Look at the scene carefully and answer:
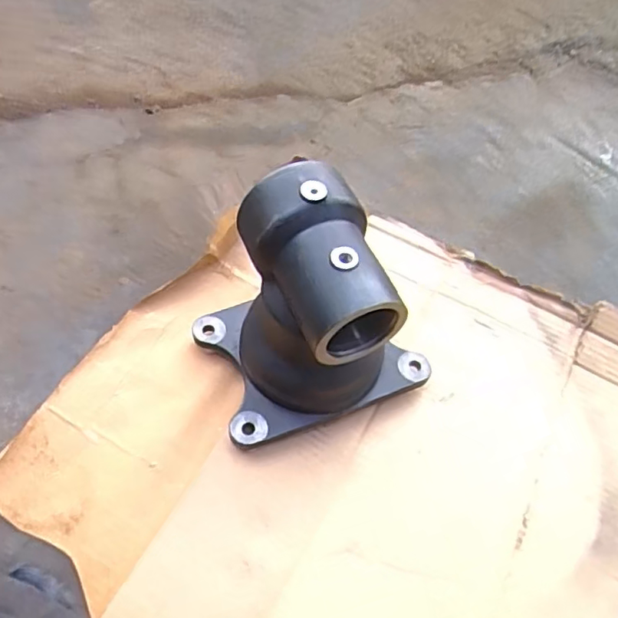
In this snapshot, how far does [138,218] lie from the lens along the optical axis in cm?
70.4

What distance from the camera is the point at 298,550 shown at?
0.50 m

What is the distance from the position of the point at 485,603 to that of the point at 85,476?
0.37 meters

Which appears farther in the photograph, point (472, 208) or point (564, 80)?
point (564, 80)

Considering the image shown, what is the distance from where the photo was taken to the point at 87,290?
2.085 ft

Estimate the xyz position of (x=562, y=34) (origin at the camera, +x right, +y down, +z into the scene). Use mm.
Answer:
(490, -530, 1109)

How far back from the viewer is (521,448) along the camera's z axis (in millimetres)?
581

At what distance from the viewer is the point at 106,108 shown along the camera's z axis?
82.5 centimetres

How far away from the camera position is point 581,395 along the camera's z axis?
62.3 cm

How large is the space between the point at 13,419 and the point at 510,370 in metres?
0.51

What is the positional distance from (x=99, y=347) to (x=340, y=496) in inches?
11.06

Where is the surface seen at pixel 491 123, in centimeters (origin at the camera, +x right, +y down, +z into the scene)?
(28.5, -29.0, 89.7)

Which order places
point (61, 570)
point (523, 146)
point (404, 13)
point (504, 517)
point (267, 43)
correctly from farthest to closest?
point (404, 13), point (267, 43), point (523, 146), point (504, 517), point (61, 570)

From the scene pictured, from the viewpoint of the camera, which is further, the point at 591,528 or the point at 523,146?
the point at 523,146

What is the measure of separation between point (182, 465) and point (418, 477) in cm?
22.5

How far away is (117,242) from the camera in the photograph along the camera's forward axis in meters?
0.68

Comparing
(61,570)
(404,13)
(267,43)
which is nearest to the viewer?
(61,570)

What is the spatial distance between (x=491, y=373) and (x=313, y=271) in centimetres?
28.8

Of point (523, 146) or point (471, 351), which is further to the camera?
point (523, 146)

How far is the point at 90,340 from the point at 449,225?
0.47 m

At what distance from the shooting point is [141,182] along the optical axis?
743mm

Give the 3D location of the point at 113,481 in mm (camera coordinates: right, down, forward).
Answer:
(-176, 156, 516)

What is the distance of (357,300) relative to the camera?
41.2 cm
